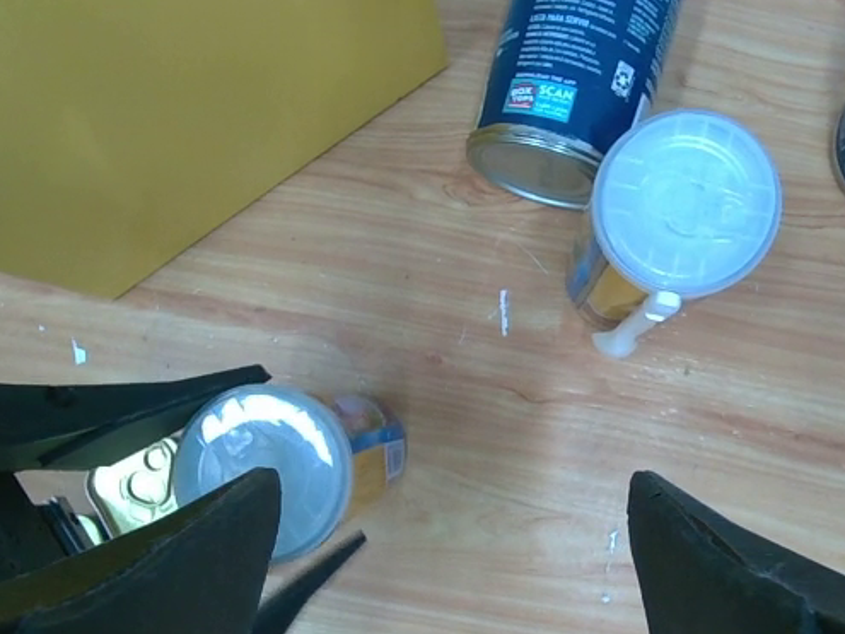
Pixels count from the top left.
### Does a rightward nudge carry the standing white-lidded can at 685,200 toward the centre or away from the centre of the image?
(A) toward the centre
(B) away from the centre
B

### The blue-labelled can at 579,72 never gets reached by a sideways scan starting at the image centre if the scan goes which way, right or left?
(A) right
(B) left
B

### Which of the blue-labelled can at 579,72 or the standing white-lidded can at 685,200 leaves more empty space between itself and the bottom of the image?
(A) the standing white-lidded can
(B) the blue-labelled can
B

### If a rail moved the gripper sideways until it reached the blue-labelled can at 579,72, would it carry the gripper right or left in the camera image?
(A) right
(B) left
A

